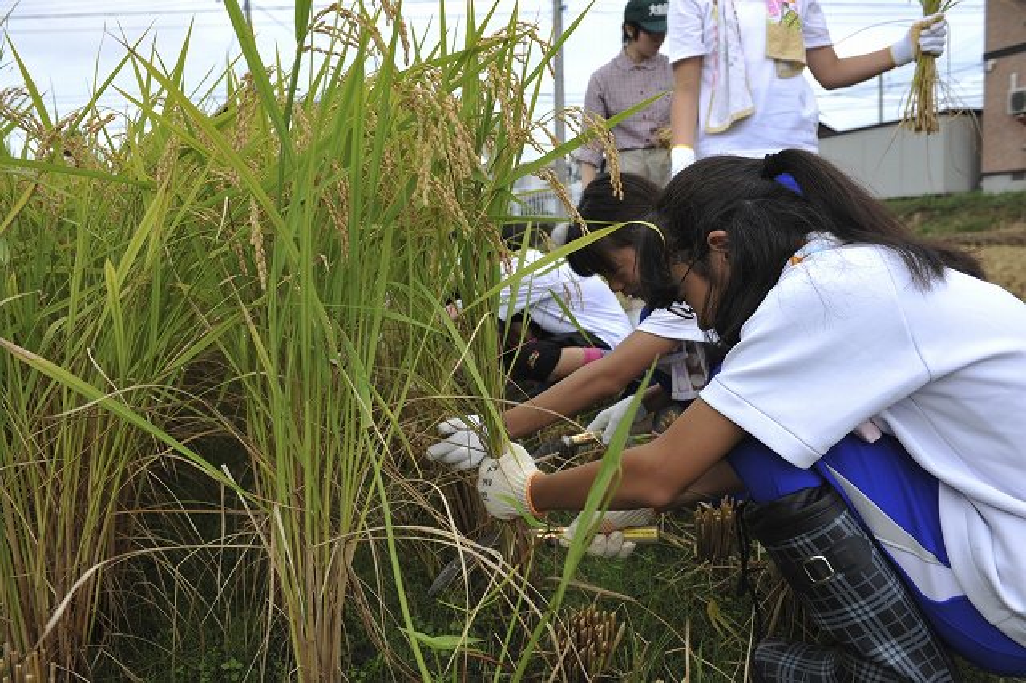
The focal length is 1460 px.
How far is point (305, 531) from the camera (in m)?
1.395
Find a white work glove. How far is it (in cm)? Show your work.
Pixel: (608, 531)
Endpoints: (560, 542), (651, 521)
Size in the image = √((651 - 560)² + (542 - 521)²) = 93 px
Physical size ≈ 11.9 cm
Distance = focal length × physical size / size in the image = 1460 × 11.9 / 93 = 186.8 cm
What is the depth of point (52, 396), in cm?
148.2
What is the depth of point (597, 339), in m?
2.626
